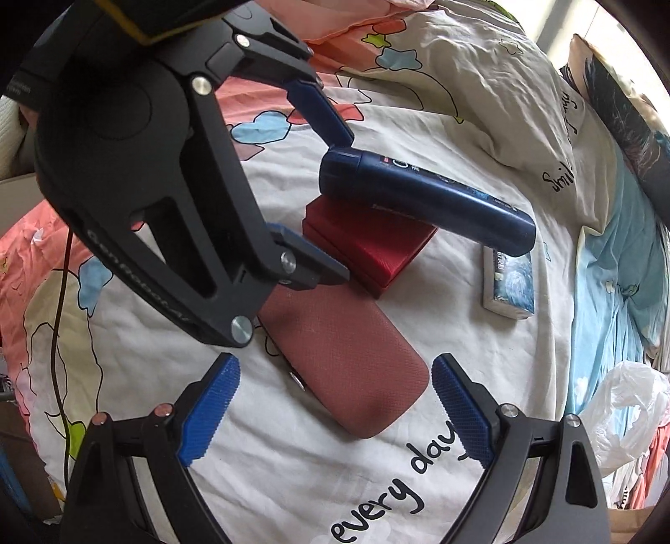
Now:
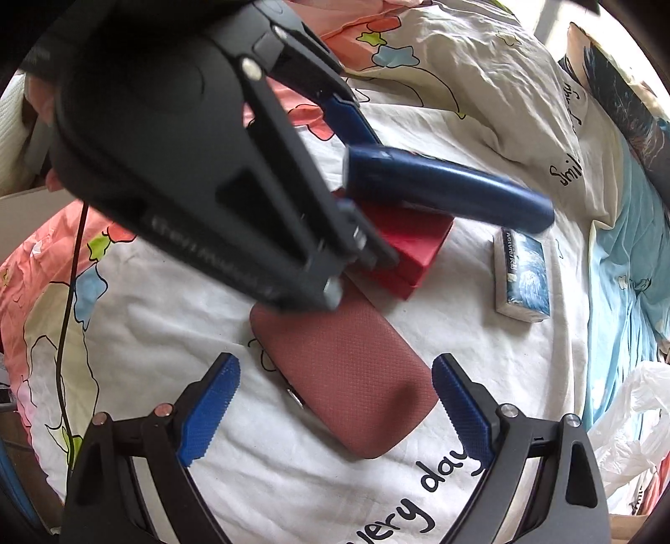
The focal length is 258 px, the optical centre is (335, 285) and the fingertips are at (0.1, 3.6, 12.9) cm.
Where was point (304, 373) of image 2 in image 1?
[305, 358]
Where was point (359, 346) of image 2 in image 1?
[355, 333]
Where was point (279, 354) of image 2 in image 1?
[282, 339]
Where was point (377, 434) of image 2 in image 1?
[372, 416]
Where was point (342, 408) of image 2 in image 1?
[339, 391]
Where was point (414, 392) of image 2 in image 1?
[405, 377]
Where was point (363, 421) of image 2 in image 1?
[359, 403]
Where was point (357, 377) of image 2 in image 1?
[353, 362]
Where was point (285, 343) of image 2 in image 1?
[288, 330]
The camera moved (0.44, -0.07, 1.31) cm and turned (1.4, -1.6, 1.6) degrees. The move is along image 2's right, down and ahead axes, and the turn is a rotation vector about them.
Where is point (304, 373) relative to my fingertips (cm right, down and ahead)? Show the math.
Match in image 1: (305, 358)
Lens distortion: too large to triangulate
Depth: about 12.3 cm
Right of the camera: about -1.6 cm
Down from the camera: about 4.4 cm
From the fingertips = (right, down, depth) - fingertips = (-1.6, 4.4, 12.3) - (0.1, 3.6, 12.9) = (-1.7, 0.8, -0.6) cm
Between the fingers? yes
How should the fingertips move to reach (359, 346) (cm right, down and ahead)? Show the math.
Match in image 1: (355, 333)
Lens distortion: small
Without the rotation = (355, 333) rotated by (-1.4, 1.6, -1.6) degrees = (364, 339)
Disparity in y = 339 - 346 = -7 px, too small to triangulate
Depth: about 12.9 cm
Right of the camera = (x - centre x) * depth / focal length = (359 - 335) * 12.9 / 258 = 1.2 cm
Down from the camera = (y - centre y) * depth / focal length = (346 - 285) * 12.9 / 258 = 3.0 cm
From the fingertips = (right, down, depth) - fingertips = (1.2, 3.0, 12.9) - (0.1, 3.6, 12.9) = (1.1, -0.6, 0.0) cm
Between the fingers? yes
